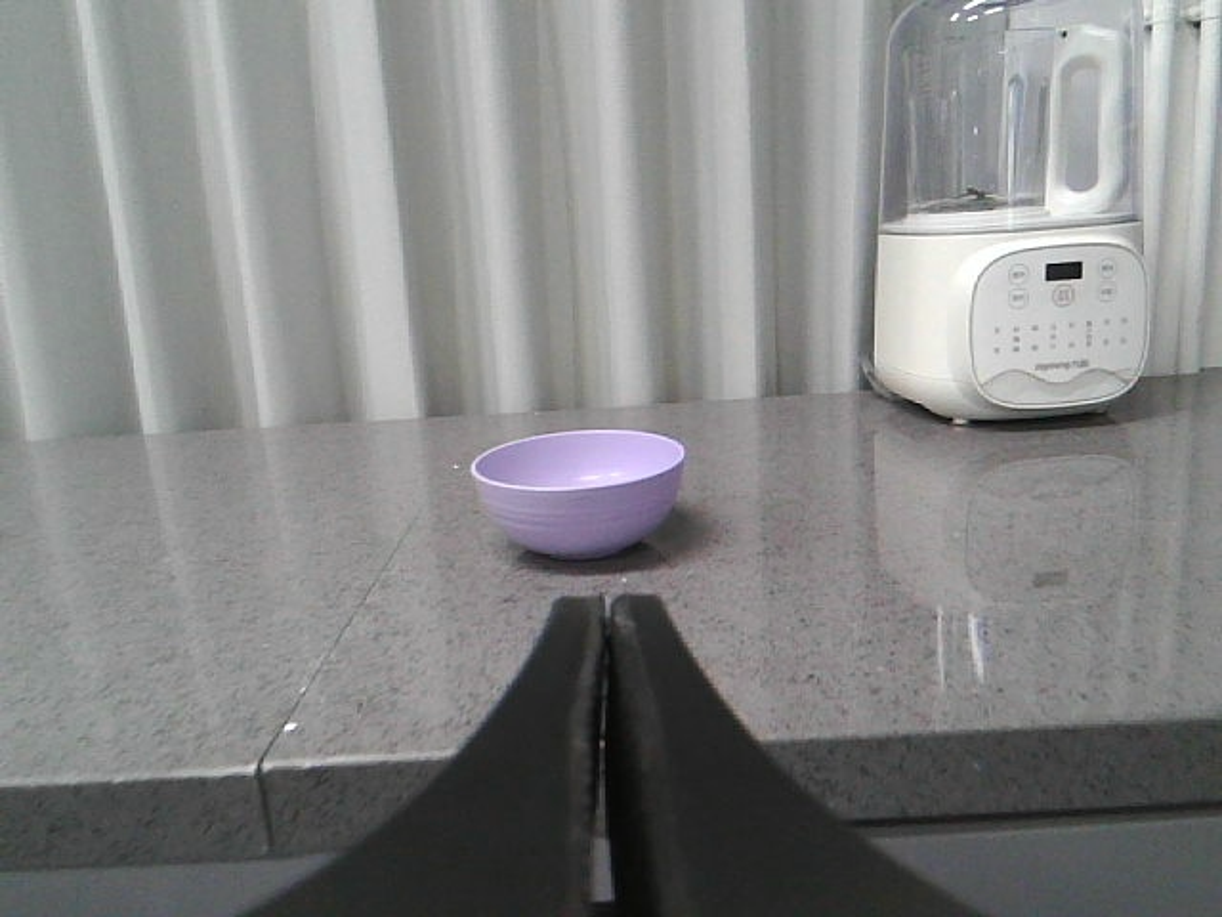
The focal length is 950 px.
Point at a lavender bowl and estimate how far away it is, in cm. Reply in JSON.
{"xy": [579, 495], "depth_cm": 52.8}
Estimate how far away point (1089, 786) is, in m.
0.387
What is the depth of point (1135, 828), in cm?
39.8
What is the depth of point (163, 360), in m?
1.010
